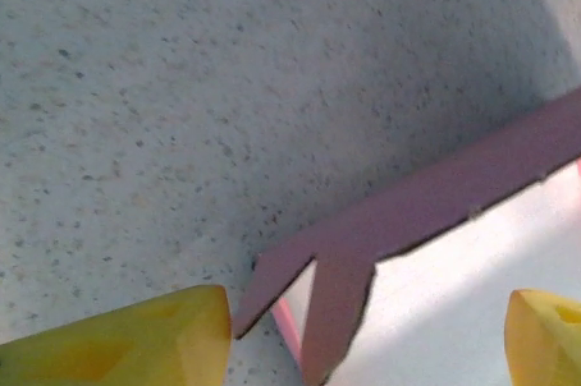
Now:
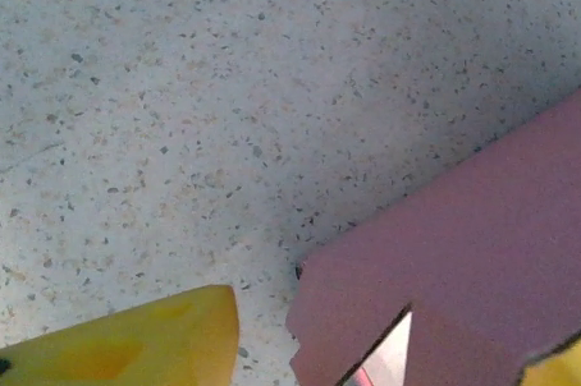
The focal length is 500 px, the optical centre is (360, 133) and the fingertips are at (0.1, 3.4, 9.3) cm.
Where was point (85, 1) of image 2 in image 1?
[76, 2]
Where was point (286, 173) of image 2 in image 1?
[253, 172]
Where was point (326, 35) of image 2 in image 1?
[300, 48]
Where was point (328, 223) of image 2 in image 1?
[290, 221]
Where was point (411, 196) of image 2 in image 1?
[366, 197]
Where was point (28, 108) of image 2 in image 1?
[14, 96]
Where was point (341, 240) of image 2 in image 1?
[296, 234]
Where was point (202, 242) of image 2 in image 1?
[169, 231]
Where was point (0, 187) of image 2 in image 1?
out of view
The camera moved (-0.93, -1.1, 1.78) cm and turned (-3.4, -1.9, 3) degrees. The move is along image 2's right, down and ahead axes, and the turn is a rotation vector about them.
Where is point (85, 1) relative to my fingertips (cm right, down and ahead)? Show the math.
In image 1: (76, 2)
Lens distortion: small
With the camera's turn undone = (76, 2) rotated by (3.4, 1.9, -3) degrees = (86, -13)
Disparity in y = -13 - 1 = -14 px
Pixels from centre = -13 - 133 = -146 px
Depth = (focal length * move down - pixels from centre * move ahead) / disparity = (500 * (-1.1) - (-146) * 1.78) / (-14) = (-550 - (-259.88)) / (-14) = -290.12 / (-14) = 20.7 cm
Right of the camera = (x - centre x) * depth / focal length = (85 - 360) * 20.7 / 500 = -11.4 cm
Down from the camera = (y - centre y) * depth / focal length = (1 - 133) * 20.7 / 500 = -5.5 cm
From the fingertips = (right, down, depth) - fingertips = (-11.4, -5.5, 20.7) - (0.1, 3.4, 9.3) = (-11.5, -8.9, 11.4) cm
Between the fingers? no
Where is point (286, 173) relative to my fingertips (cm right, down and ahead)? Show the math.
In image 1: (253, 172)
Lens distortion: small
With the camera's turn undone = (253, 172) rotated by (3.4, 1.9, -3) degrees = (272, 147)
Disparity in y = 147 - 173 = -26 px
Pixels from centre = 147 - 133 = 14 px
Depth = (focal length * move down - pixels from centre * move ahead) / disparity = (500 * (-1.1) - 14 * 1.78) / (-26) = (-550 - 24.92) / (-26) = -574.92 / (-26) = 22.1 cm
Right of the camera = (x - centre x) * depth / focal length = (286 - 360) * 22.1 / 500 = -3.3 cm
Down from the camera = (y - centre y) * depth / focal length = (173 - 133) * 22.1 / 500 = 1.8 cm
From the fingertips = (right, down, depth) - fingertips = (-3.3, 1.8, 22.1) - (0.1, 3.4, 9.3) = (-3.4, -1.6, 12.8) cm
Between the fingers? no
